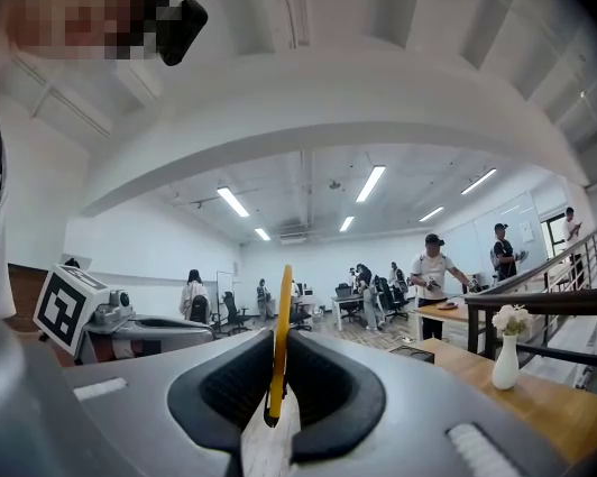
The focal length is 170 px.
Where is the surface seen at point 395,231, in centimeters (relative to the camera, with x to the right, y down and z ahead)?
(362.7, -27.2, 599.7)

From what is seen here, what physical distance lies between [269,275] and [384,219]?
4.725 metres

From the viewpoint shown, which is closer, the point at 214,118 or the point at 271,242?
the point at 214,118

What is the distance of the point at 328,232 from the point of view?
6041 mm

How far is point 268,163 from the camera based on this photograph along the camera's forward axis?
309.2 centimetres

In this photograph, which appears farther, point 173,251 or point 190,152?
point 173,251

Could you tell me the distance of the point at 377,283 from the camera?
364.2cm

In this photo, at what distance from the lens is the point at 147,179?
106.9 cm

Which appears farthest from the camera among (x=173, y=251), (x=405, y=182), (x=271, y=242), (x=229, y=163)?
(x=271, y=242)

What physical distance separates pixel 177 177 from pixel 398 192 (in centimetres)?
579.4

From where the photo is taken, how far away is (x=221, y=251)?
5331 millimetres

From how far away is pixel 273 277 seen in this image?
6.013 m

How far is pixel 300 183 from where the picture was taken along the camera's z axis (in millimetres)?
3661

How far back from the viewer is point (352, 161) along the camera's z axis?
358.5 cm

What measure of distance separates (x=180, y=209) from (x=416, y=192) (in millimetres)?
6946

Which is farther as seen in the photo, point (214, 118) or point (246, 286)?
point (246, 286)

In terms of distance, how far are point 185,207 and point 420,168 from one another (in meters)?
6.092

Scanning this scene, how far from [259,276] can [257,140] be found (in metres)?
5.538

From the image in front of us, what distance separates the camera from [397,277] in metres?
5.200

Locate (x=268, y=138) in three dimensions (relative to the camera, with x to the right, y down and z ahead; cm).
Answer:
(-18.6, -66.9, 103.5)

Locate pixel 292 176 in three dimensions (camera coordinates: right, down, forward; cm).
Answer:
(-11.9, -134.2, 358.6)

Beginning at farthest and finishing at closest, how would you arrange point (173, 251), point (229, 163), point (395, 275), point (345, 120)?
point (395, 275) → point (173, 251) → point (229, 163) → point (345, 120)

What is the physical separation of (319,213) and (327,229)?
0.650 metres
